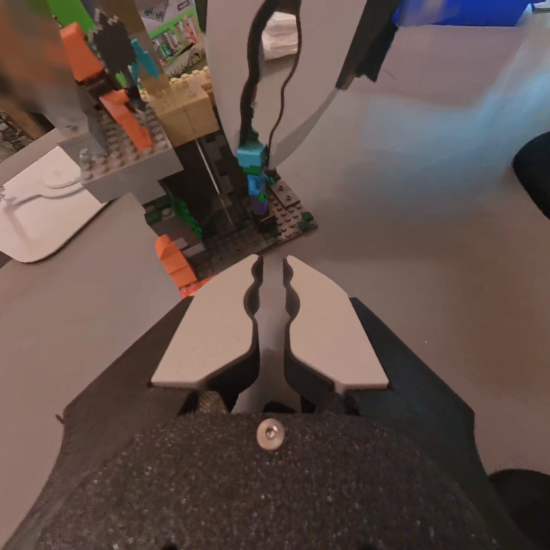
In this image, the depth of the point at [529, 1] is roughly 32.0 cm.
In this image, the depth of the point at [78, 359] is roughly 17.2 cm.
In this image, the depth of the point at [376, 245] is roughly 18.9 cm.
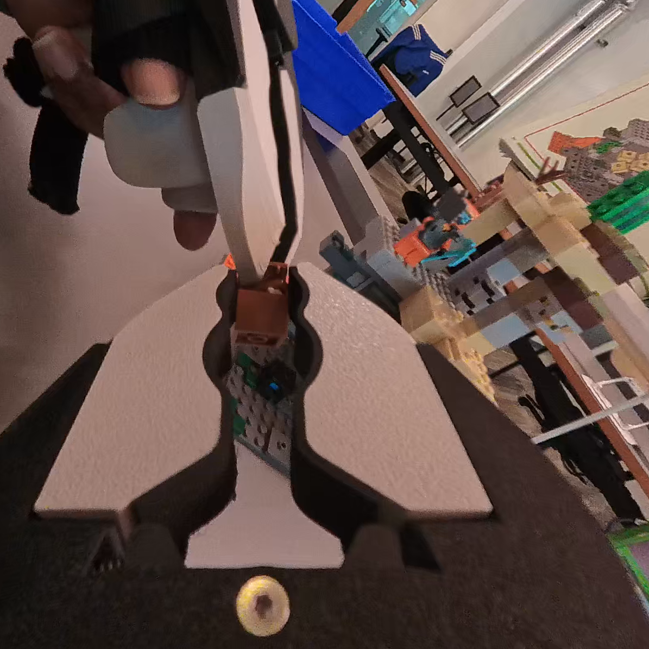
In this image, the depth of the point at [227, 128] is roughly 11.7 cm.
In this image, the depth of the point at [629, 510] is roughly 146.4 cm.
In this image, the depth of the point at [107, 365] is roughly 8.4 cm.
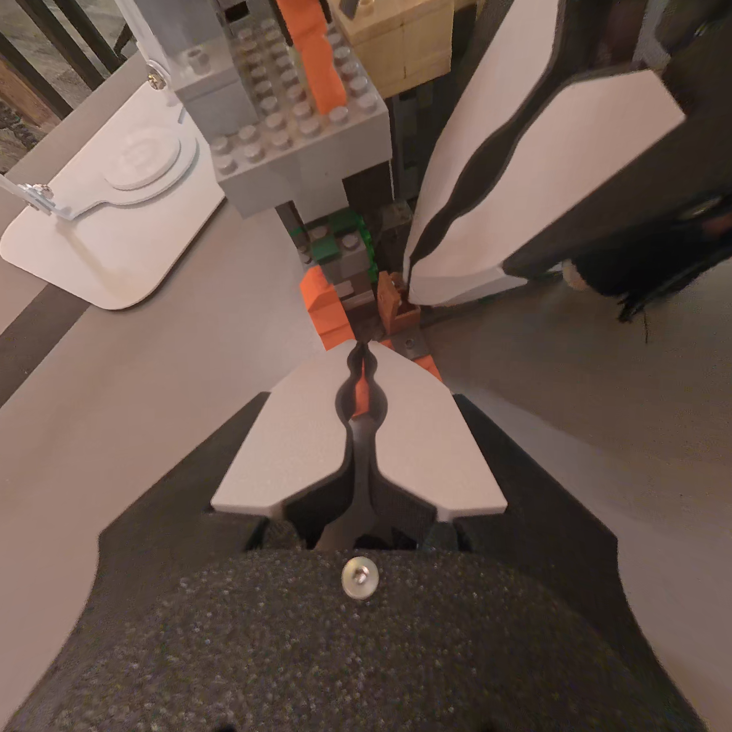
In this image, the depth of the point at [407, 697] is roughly 3.8 cm.
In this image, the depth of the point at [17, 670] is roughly 13.7 cm.
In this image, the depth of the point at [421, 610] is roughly 4.5 cm.
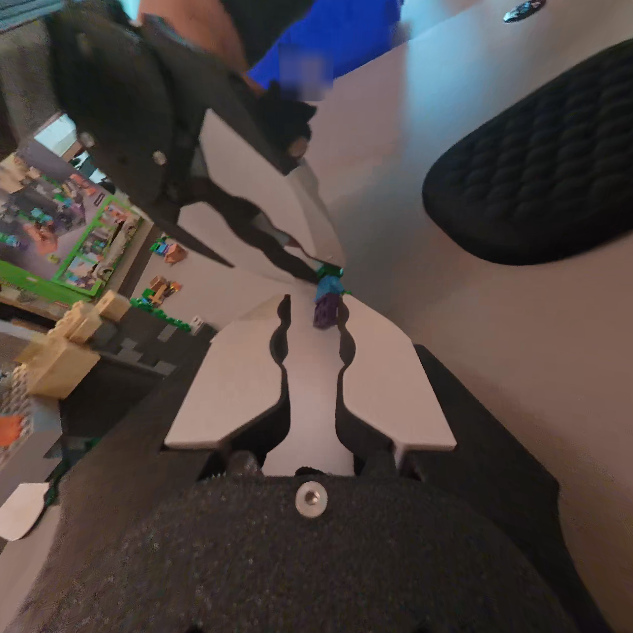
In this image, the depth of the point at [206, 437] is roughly 6.3 cm.
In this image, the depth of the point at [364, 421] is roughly 6.8 cm.
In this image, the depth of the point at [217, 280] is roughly 30.2 cm.
